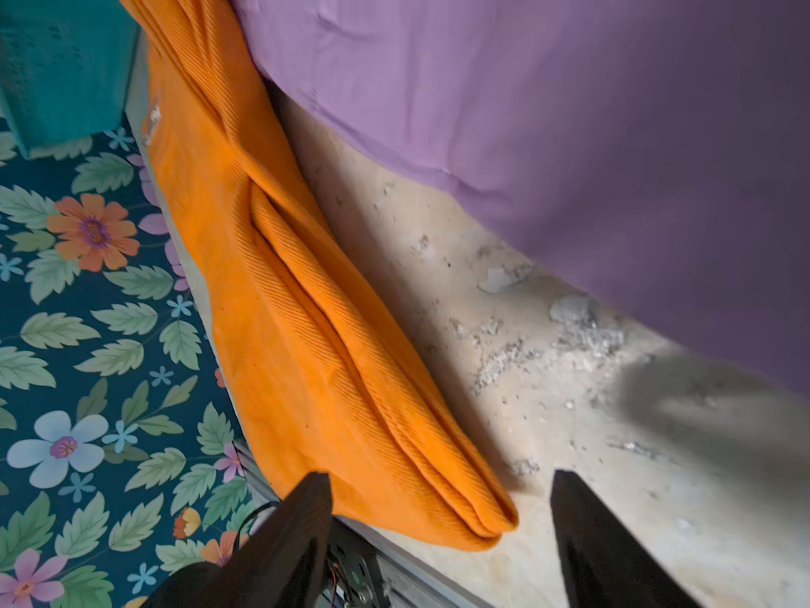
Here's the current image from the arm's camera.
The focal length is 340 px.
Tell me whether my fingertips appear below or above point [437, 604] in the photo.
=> above
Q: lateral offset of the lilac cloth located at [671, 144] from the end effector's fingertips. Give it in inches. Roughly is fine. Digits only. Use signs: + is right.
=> 2
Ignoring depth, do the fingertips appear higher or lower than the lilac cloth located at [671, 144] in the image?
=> lower
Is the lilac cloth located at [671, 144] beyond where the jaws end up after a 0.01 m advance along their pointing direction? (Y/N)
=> Y
